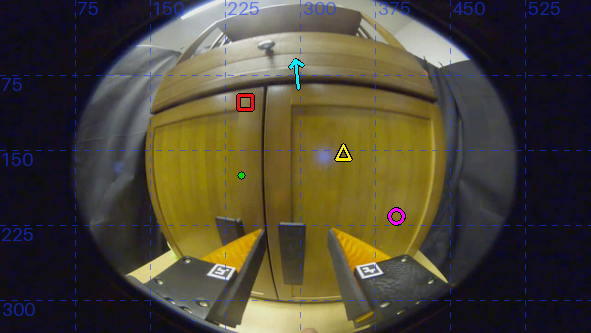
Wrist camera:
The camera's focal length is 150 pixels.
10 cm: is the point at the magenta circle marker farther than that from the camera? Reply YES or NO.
YES

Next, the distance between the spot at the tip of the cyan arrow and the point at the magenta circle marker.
28 cm

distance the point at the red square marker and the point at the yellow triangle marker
13 cm

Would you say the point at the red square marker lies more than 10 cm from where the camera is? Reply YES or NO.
YES

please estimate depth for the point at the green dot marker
17 cm

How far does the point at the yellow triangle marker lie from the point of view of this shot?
16 cm

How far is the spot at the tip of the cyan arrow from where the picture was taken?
15 cm

